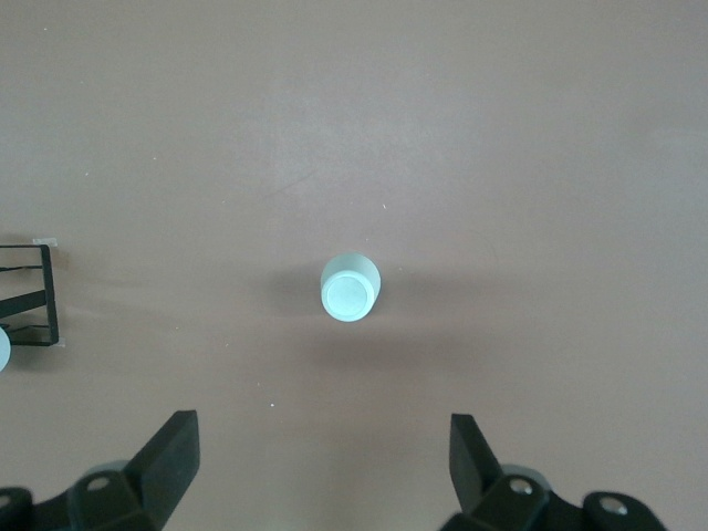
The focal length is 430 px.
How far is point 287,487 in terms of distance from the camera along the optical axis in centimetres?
58.9

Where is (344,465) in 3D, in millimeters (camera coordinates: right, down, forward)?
(-17, 270, 581)

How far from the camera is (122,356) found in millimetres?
566

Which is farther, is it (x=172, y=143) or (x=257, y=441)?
(x=257, y=441)

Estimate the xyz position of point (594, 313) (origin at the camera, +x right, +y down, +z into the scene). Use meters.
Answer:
(0.301, 0.059, 0.538)

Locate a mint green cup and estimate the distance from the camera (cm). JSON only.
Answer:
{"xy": [350, 289], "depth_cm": 45.6}

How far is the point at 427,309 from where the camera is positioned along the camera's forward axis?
1.784ft

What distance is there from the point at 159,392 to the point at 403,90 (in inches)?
19.63

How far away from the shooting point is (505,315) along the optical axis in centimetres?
54.2

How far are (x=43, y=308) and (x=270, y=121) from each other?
38.2cm

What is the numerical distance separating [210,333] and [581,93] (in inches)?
21.32

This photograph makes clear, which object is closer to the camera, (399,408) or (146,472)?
(146,472)

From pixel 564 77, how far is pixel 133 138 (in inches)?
20.50

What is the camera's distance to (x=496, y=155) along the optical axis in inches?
20.12

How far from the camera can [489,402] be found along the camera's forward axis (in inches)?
22.09

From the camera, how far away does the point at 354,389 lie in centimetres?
56.3

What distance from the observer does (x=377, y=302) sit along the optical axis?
1.785 feet
